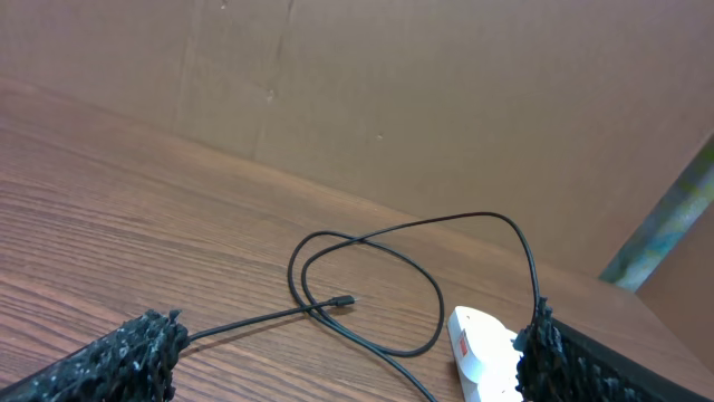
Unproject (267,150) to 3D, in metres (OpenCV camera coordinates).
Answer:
(-0.150, -0.085, 0.629)

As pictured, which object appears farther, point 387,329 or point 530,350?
point 387,329

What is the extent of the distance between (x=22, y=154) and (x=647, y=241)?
37.58 inches

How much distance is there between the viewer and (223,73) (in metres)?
0.587

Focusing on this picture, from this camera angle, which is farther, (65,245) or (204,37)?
(204,37)

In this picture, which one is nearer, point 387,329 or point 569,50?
point 387,329

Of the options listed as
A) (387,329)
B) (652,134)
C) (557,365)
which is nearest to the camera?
(557,365)

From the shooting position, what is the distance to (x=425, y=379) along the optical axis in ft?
1.091

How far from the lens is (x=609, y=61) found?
0.535 metres

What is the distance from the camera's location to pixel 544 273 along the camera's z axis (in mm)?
620

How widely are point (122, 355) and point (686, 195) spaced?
2.643ft

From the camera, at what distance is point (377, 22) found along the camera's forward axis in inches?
21.33

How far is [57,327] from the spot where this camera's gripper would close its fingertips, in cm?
28.1

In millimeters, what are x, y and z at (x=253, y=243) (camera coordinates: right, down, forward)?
(-118, 53, 427)

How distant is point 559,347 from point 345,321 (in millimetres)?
305

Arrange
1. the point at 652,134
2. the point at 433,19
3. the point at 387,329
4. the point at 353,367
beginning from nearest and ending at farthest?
the point at 353,367
the point at 387,329
the point at 433,19
the point at 652,134

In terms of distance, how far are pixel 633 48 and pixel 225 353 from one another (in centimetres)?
66.2

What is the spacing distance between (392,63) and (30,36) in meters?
0.591

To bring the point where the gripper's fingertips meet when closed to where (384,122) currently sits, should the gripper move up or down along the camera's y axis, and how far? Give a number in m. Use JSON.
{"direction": "up", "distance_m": 0.161}

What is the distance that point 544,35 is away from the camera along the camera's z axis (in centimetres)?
52.9

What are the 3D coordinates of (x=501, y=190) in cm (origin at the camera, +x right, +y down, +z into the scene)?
(25.4, -1.5, 62.2)

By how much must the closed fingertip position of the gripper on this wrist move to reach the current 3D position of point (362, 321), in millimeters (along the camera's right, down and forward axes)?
(9, 91, 279)

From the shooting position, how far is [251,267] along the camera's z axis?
0.390m

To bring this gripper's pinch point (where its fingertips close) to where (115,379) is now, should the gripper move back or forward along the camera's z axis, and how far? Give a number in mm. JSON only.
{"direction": "back", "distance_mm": 24}

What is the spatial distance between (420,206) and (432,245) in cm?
9.4

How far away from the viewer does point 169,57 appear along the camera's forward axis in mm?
584

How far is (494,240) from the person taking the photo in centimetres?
65.7
